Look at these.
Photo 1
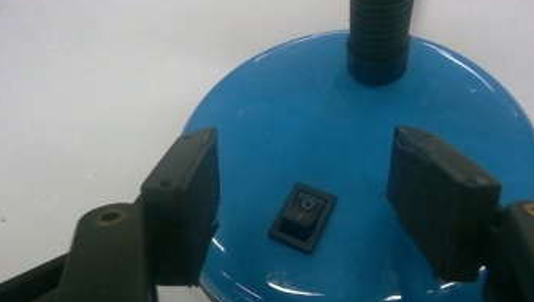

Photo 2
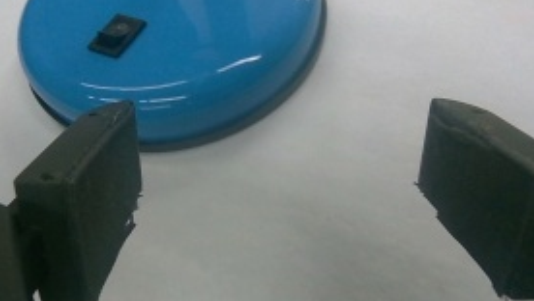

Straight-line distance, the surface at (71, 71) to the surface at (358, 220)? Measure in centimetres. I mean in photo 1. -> 20.6 cm
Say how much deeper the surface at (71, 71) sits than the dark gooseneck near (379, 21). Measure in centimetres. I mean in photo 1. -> 10.5 cm
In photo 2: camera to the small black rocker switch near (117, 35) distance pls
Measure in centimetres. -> 16.1 cm
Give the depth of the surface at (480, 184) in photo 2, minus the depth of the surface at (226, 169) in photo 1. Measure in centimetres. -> -4.3 cm
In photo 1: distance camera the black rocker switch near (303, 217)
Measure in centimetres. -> 10.9 cm
